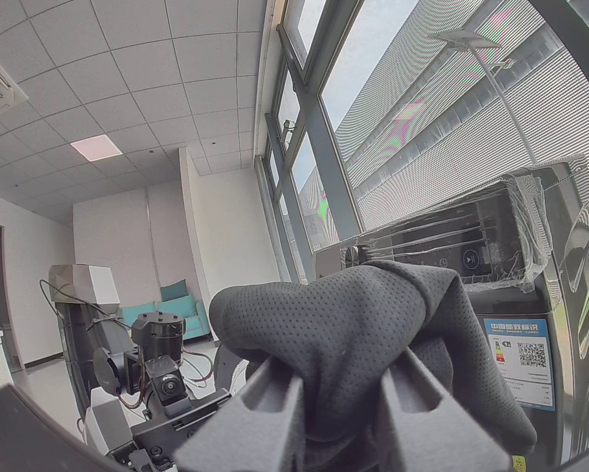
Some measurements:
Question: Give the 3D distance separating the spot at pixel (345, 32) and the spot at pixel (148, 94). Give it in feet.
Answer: As the crow flies, the spot at pixel (345, 32) to the spot at pixel (148, 94) is 8.2 feet.

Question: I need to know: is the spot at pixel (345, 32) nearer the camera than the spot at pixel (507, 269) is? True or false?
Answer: false

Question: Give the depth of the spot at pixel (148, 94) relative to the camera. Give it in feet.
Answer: The distance between the lens and the spot at pixel (148, 94) is 8.0 feet.

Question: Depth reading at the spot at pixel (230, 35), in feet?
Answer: Seen from the camera, the spot at pixel (230, 35) lies at a depth of 6.3 feet.

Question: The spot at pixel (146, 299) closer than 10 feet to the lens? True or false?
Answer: false

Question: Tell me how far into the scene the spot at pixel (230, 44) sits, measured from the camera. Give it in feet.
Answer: The distance from the camera to the spot at pixel (230, 44) is 6.6 feet.

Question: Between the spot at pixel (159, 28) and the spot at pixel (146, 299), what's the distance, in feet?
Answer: Straight-line distance, the spot at pixel (159, 28) to the spot at pixel (146, 299): 14.4 feet.

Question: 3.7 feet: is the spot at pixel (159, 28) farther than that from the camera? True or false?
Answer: true

